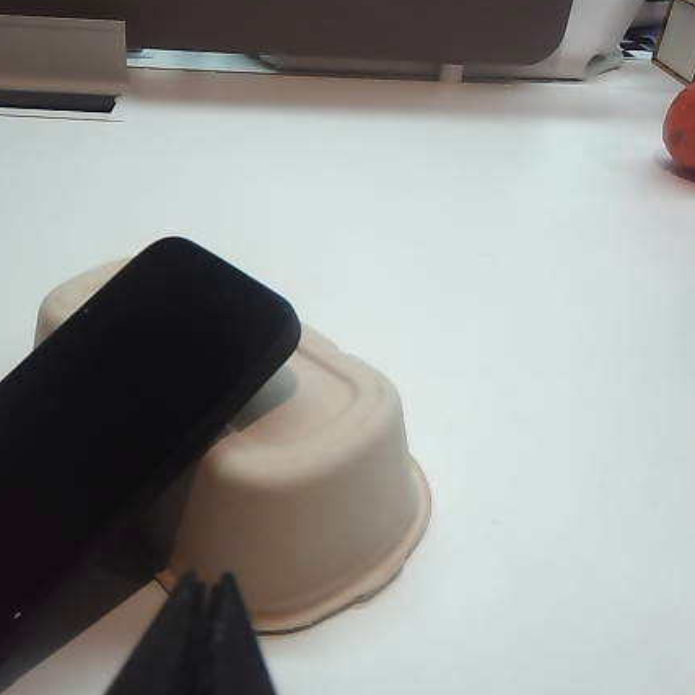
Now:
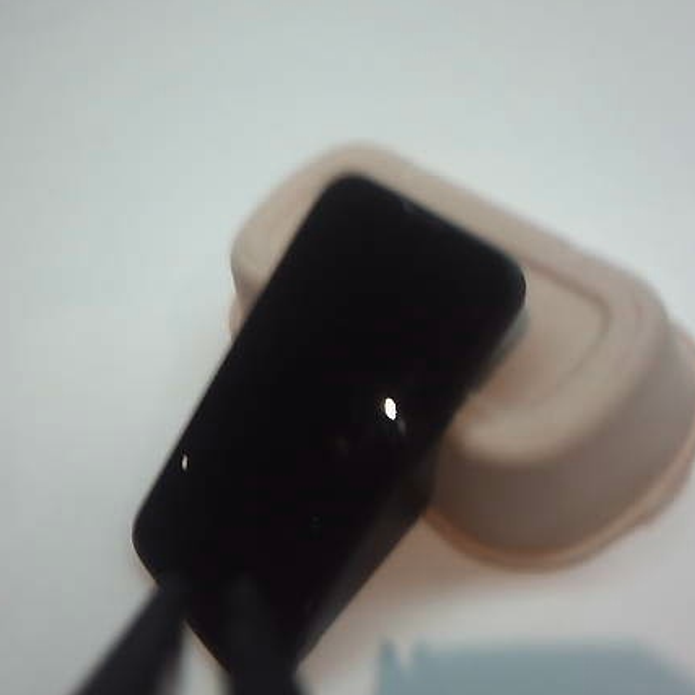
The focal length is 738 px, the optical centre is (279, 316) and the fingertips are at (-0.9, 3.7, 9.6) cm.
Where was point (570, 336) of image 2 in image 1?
[324, 402]
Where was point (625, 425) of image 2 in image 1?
[357, 481]
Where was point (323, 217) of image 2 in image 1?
[141, 264]
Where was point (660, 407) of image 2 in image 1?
[386, 484]
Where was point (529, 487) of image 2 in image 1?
[268, 520]
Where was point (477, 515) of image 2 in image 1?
[213, 557]
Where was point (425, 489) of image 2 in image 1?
[165, 547]
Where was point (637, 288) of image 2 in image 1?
[381, 379]
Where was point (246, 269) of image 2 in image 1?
[53, 312]
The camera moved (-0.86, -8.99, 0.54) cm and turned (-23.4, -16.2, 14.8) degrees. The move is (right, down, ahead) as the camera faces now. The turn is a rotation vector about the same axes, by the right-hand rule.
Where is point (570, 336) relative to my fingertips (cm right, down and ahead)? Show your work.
In image 1: (324, 402)
Lens distortion: small
Without the rotation = (324, 402) rotated by (23.4, 16.2, -14.8) degrees = (532, 45)
Shift in y = 45 - 336 = -291 px
Pixels from centre = 45 - 316 = -271 px
Depth = (focal length · move down - pixels from centre · move ahead) / shift = (738 · (-8.99) - (-271) · 0.54) / (-291) = (-6634.62 - (-146.34)) / (-291) = -6488.28 / (-291) = 22.3 cm
Right of the camera = (x - centre x) · depth / focal length = (570 - 279) · 22.3 / 738 = 8.8 cm
Down from the camera = (y - centre y) · depth / focal length = (336 - 316) · 22.3 / 738 = 0.6 cm
Offset = (right, down, depth) - fingertips = (8.8, 0.6, 22.3) - (-0.9, 3.7, 9.6) = (9.7, -3.1, 12.7) cm
Between the fingers? no
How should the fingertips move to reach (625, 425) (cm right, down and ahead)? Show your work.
In image 1: (357, 481)
Lens distortion: small
Without the rotation = (357, 481) rotated by (23.4, 16.2, -14.8) degrees = (584, 121)
Shift in y = 121 - 425 = -304 px
Pixels from centre = 121 - 316 = -195 px
Depth = (focal length · move down - pixels from centre · move ahead) / shift = (738 · (-8.99) - (-195) · 0.54) / (-304) = (-6634.62 - (-105.3)) / (-304) = -6529.32 / (-304) = 21.5 cm
Right of the camera = (x - centre x) · depth / focal length = (625 - 279) · 21.5 / 738 = 10.1 cm
Down from the camera = (y - centre y) · depth / focal length = (425 - 316) · 21.5 / 738 = 3.2 cm
Offset = (right, down, depth) - fingertips = (10.1, 3.2, 21.5) - (-0.9, 3.7, 9.6) = (11.0, -0.5, 11.9) cm
Between the fingers? no
